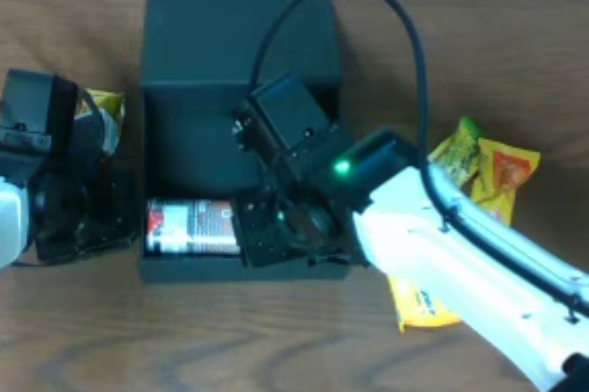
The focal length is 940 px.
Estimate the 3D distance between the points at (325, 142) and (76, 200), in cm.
22.4
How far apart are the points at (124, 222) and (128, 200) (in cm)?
2.0
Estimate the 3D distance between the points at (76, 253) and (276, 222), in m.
0.192
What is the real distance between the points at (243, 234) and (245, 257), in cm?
1.8
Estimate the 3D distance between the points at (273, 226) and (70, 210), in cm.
16.4
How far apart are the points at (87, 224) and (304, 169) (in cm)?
22.0
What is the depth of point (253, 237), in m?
0.762
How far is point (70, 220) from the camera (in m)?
0.760
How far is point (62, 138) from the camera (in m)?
0.736
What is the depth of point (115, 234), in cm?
80.3
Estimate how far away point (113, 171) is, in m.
0.812
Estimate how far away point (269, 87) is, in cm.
65.4
